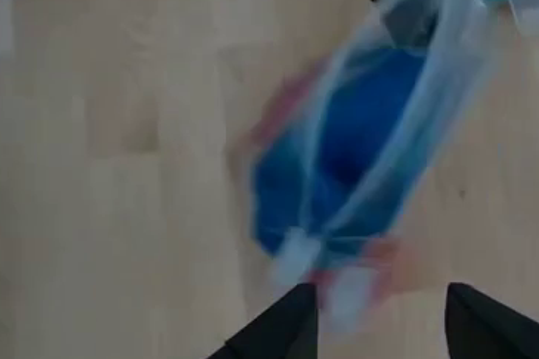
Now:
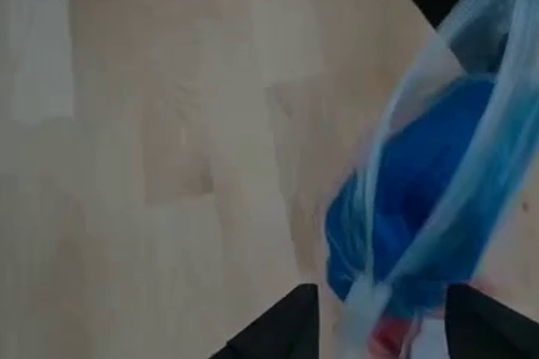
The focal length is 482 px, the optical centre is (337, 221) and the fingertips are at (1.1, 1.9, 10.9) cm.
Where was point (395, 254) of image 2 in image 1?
[329, 210]
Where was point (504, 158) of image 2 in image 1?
[430, 129]
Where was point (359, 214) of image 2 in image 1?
[296, 170]
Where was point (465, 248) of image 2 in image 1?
[387, 209]
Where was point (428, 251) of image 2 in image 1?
[358, 207]
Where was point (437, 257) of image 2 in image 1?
[364, 212]
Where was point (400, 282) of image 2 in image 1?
[331, 235]
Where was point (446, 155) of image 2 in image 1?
[377, 124]
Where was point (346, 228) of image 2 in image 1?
[280, 182]
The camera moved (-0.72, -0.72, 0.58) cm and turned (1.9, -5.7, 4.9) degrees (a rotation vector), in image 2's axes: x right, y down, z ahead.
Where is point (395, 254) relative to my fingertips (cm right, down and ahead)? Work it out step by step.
Same point in image 1: (329, 210)
Lens distortion: small
Corrected for the turn = (329, 210) rotated by (-1.9, 5.7, -4.9) degrees = (377, 225)
Disparity in y = 225 - 254 = -29 px
Pixels from centre = 225 - 221 = 4 px
Depth = (focal length * move down - pixels from centre * move ahead) / disparity = (482 * (-0.72) - 4 * 0.58) / (-29) = (-347.04 - 2.32) / (-29) = -349.36 / (-29) = 12.0 cm
Right of the camera = (x - centre x) * depth / focal length = (395 - 337) * 12.0 / 482 = 1.4 cm
Down from the camera = (y - centre y) * depth / focal length = (254 - 221) * 12.0 / 482 = 0.8 cm
Offset = (right, down, depth) - fingertips = (1.4, 0.8, 12.0) - (1.1, 1.9, 10.9) = (0.3, -1.1, 1.1) cm
Between the fingers? maybe
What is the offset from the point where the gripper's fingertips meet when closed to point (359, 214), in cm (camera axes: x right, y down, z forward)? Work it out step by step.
Same point in image 1: (296, 170)
Lens distortion: small
Corrected for the turn = (296, 170) rotated by (-1.9, 5.7, -4.9) degrees = (341, 188)
Disparity in y = 188 - 214 = -26 px
Pixels from centre = 188 - 221 = -33 px
Depth = (focal length * move down - pixels from centre * move ahead) / disparity = (482 * (-0.72) - (-33) * 0.58) / (-26) = (-347.04 - (-19.14)) / (-26) = -327.9 / (-26) = 12.6 cm
Right of the camera = (x - centre x) * depth / focal length = (359 - 337) * 12.6 / 482 = 0.6 cm
Down from the camera = (y - centre y) * depth / focal length = (214 - 221) * 12.6 / 482 = -0.2 cm
Offset = (right, down, depth) - fingertips = (0.6, -0.2, 12.6) - (1.1, 1.9, 10.9) = (-0.5, -2.1, 1.7) cm
Between the fingers? no
